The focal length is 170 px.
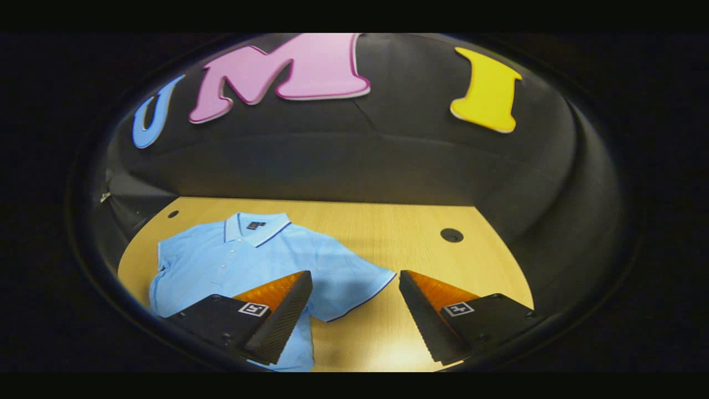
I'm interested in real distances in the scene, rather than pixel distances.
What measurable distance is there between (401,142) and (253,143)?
1.058 ft

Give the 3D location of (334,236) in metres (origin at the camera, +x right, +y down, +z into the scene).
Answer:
(-0.042, 0.057, 0.348)

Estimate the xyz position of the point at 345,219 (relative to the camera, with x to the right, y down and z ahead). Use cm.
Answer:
(-2.2, 1.7, 40.5)

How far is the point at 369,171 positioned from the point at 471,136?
0.875 feet

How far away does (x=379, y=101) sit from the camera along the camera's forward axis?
0.739ft

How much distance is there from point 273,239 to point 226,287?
17.0 centimetres

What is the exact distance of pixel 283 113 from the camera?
0.240 metres

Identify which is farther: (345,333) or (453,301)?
(345,333)

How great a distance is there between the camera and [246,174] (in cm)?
37.4

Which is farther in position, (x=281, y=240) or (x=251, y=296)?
(x=281, y=240)

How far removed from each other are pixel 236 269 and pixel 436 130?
19.93 inches

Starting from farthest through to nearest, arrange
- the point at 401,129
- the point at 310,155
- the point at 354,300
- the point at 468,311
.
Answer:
the point at 310,155
the point at 401,129
the point at 354,300
the point at 468,311

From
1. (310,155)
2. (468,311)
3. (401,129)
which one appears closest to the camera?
(468,311)

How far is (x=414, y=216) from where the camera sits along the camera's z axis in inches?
16.42

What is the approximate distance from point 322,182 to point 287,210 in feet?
0.436

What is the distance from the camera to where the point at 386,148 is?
0.317 m

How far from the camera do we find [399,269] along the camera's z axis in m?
0.274

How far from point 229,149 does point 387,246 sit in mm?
458

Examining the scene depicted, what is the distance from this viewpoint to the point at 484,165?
31.5cm

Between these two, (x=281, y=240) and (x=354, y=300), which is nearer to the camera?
(x=354, y=300)

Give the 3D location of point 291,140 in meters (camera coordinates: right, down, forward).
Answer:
(-0.133, -0.171, 0.298)

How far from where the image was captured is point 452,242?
1.070 feet

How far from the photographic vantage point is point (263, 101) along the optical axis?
20.3cm
